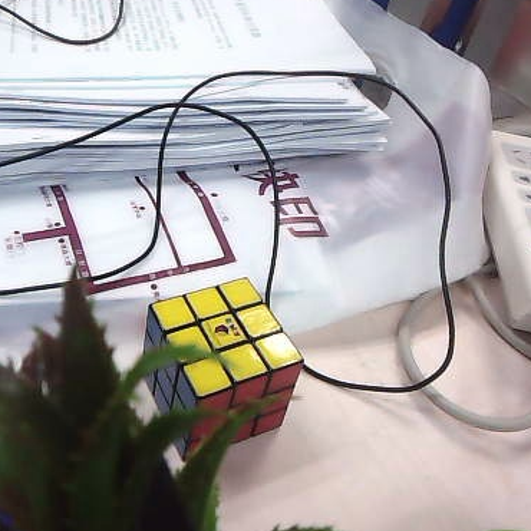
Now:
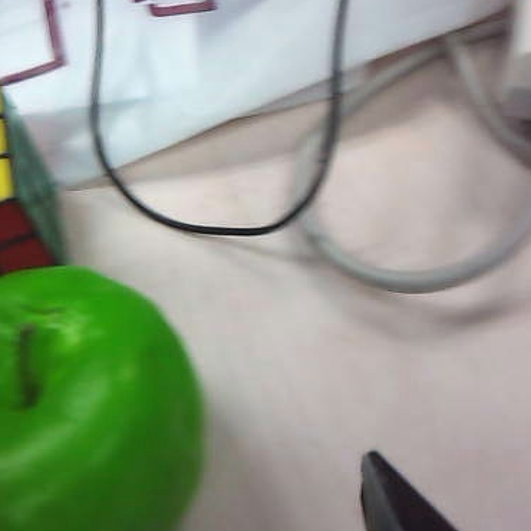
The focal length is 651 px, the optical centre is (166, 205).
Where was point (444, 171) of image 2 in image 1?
[483, 357]
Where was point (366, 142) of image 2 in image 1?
[432, 335]
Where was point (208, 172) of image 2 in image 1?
[340, 347]
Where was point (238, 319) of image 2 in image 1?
[399, 448]
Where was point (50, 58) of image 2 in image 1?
[223, 255]
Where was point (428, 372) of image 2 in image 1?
[518, 480]
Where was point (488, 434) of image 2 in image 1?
out of view
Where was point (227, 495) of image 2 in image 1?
out of view
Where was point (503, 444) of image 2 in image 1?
out of view
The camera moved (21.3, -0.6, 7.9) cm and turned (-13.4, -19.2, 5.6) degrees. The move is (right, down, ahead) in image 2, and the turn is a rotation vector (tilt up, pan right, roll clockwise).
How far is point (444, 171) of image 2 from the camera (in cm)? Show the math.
Same point in image 1: (483, 357)
Lens distortion: small
Without the rotation = (483, 357) rotated by (13.4, 19.2, -5.6) degrees = (817, 169)
Parallax in x = 817 - 444 = 373 px
Pixels from centre = 817 - 166 = 651 px
Depth = (focal length * move right - pixels from centre * move ahead) / parallax = (651 * 21.3 - 651 * 7.9) / 373 = (13866.3 - 5142.9) / 373 = 8723.4 / 373 = 23.4 cm
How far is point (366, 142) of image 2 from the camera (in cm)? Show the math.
Same point in image 1: (432, 335)
Lens distortion: small
Without the rotation = (432, 335) rotated by (13.4, 19.2, -5.6) degrees = (740, 147)
Parallax in x = 740 - 366 = 374 px
Pixels from centre = 740 - 166 = 574 px
Depth = (focal length * move right - pixels from centre * move ahead) / parallax = (651 * 21.3 - 574 * 7.9) / 374 = (13866.3 - 4534.6) / 374 = 9331.7 / 374 = 25.0 cm
